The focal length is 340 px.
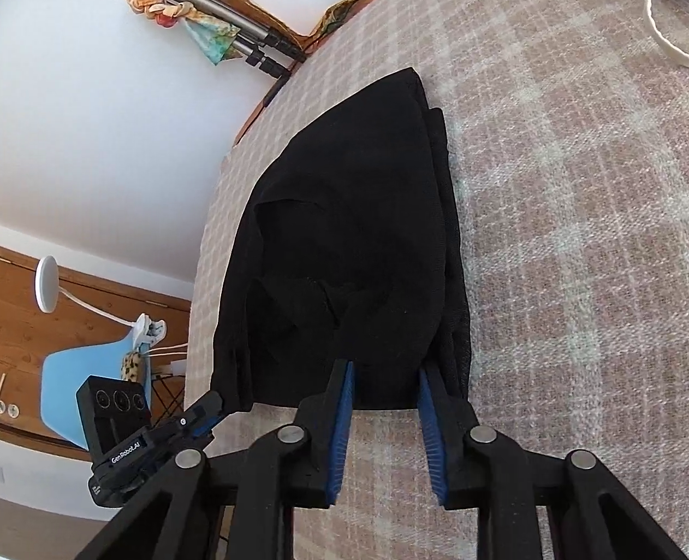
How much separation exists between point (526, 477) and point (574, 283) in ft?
0.232

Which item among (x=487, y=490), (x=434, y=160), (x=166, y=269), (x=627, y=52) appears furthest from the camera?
(x=166, y=269)

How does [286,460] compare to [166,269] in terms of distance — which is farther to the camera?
[166,269]

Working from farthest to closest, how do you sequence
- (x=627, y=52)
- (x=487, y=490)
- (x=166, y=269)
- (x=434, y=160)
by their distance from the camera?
(x=166, y=269)
(x=434, y=160)
(x=627, y=52)
(x=487, y=490)

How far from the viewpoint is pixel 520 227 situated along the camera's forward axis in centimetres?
11.9

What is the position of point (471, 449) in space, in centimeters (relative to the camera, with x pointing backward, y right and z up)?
(-6.7, 2.8, -3.9)

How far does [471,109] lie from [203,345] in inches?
16.68

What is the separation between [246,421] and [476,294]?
0.232 m

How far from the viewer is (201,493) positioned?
59 mm

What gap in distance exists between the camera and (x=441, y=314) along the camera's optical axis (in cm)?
12.6

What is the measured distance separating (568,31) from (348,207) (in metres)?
0.148

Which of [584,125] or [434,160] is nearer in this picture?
[584,125]

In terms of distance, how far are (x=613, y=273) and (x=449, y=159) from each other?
0.098 m

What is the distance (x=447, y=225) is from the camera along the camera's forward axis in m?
0.146

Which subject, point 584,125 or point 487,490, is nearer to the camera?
point 487,490

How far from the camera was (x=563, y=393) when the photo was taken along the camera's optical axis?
0.300ft

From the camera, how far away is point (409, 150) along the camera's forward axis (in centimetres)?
15.5

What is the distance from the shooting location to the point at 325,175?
0.182 m

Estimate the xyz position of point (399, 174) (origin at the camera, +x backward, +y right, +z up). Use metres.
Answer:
(-0.155, 0.025, 0.050)

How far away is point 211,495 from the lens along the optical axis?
0.064 m

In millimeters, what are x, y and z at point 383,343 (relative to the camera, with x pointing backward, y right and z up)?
(-135, 15, -25)

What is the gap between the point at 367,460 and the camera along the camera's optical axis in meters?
0.153

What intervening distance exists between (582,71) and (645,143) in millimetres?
49
